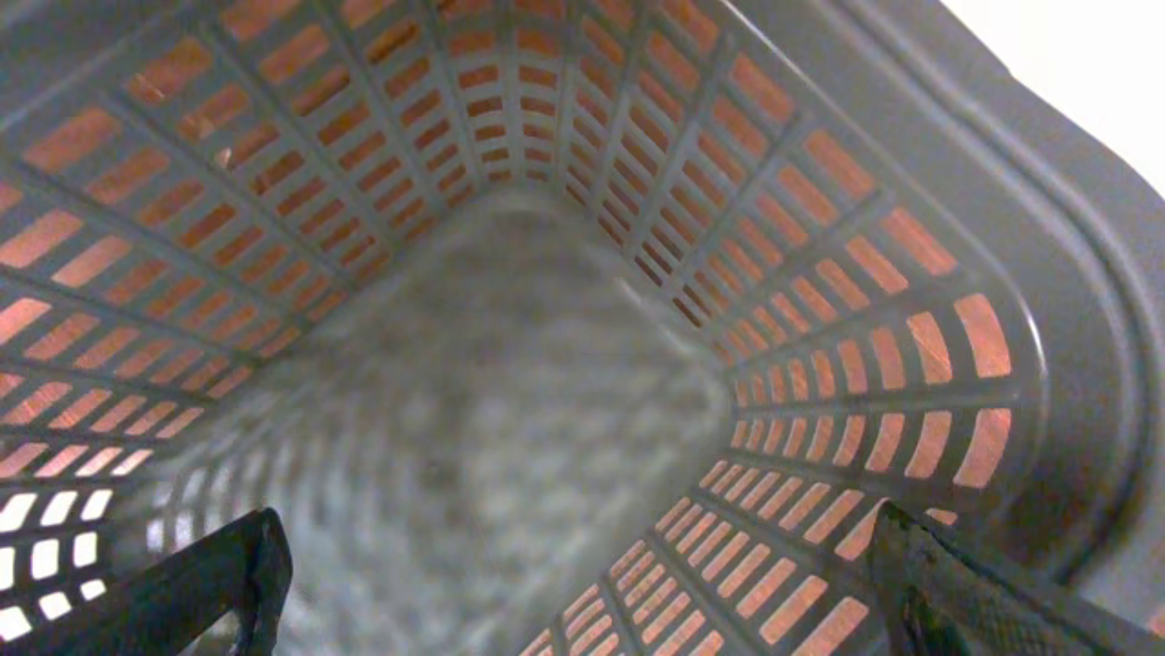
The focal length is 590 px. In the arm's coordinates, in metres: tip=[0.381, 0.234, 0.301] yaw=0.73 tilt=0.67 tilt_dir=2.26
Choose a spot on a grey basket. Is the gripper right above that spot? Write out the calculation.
Grey basket: pixel (883, 237)
Going straight down, the gripper lands at: (568, 478)
Error right in the picture: about 0.100 m
Error up in the picture: about 0.083 m
Picture right, in the arm's axes = (cos(yaw), sin(yaw)) = (cos(0.73), sin(0.73)) = (0.745, 0.667)
Picture up, in the arm's axes = (-sin(yaw), cos(yaw)) = (-0.667, 0.745)
Move = error right * picture right + error up * picture up = 0.100 * (0.745, 0.667) + 0.083 * (-0.667, 0.745) = (0.019, 0.129) m
Target = tip + move = (0.381, 0.234) + (0.019, 0.129) = (0.400, 0.363) m
Length of the move = sqrt(0.019^2 + 0.129^2) = 0.130 m
Lined up (within 0.02 m)? 0.130 >= 0.02, so no
